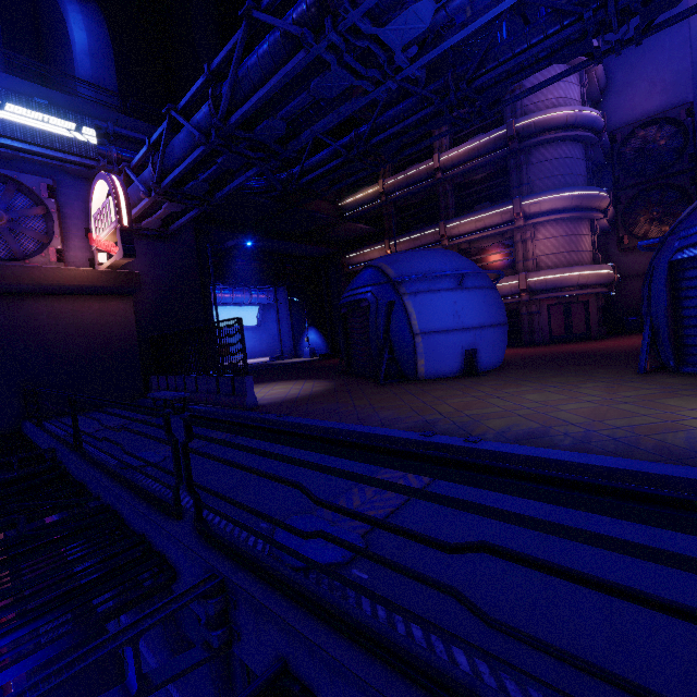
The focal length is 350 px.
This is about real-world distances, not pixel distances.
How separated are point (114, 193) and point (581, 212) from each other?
24.3 m

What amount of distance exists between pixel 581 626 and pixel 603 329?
25.3m

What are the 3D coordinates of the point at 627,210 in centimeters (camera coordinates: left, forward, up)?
(-1978, 2467, 975)

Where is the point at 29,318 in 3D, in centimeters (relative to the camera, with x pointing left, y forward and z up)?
(1207, 1320, 113)

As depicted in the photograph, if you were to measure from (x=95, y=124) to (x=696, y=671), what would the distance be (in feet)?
75.2

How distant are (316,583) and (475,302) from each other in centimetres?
1163

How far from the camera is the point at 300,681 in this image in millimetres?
2330

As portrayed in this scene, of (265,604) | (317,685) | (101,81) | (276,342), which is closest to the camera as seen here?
(317,685)

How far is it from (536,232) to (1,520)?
1018 inches

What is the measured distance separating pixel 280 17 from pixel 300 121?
2702 cm

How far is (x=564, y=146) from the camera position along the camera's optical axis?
70.1 feet

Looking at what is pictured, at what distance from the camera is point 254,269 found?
2931cm

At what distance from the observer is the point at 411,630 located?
2381 mm

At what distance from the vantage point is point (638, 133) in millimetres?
23797

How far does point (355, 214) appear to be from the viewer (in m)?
30.5

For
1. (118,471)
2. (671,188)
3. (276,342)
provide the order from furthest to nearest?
(276,342)
(671,188)
(118,471)

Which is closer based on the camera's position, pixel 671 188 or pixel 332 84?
pixel 332 84

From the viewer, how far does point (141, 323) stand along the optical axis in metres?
18.7

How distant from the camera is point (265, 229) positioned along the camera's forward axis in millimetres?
24719

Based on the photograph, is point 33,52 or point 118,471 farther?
point 33,52

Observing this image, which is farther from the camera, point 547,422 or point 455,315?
point 455,315

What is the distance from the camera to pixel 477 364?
42.7 ft

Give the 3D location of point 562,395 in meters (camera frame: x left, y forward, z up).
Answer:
(-5.01, 8.16, -1.11)
